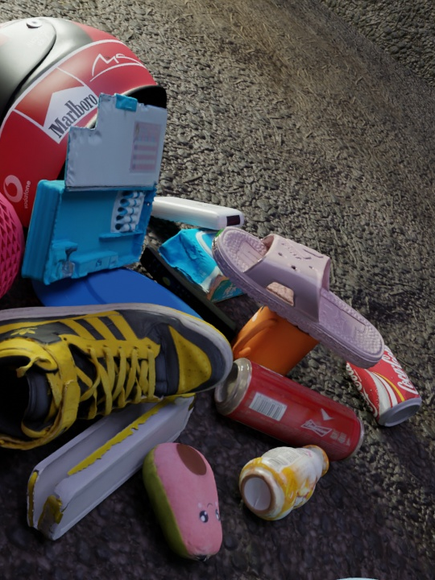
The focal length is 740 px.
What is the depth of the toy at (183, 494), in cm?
66.8
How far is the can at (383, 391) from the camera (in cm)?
97.7
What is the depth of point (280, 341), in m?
0.837
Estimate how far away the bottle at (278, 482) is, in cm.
75.6
